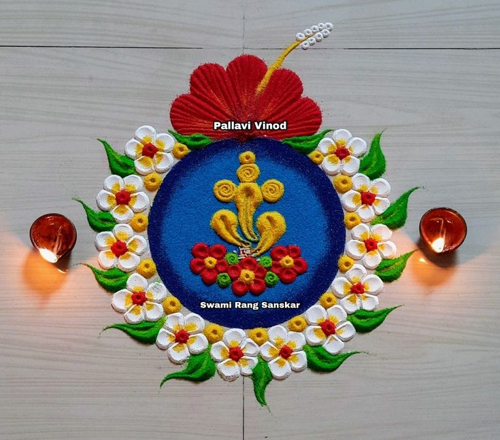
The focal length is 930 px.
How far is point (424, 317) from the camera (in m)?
1.226
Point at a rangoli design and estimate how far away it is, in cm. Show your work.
Position in the image: (249, 230)
Edge pixels: (249, 56), (257, 398)
Size in pixels = sqrt((257 - 249)^2 + (398 - 56)^2) = 342 px
True size: about 46.0 cm
Depth = focal length * true size / size in pixels = 930 * 46.0 / 342 = 125.1 cm
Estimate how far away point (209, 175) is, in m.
1.263
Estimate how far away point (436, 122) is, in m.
1.281
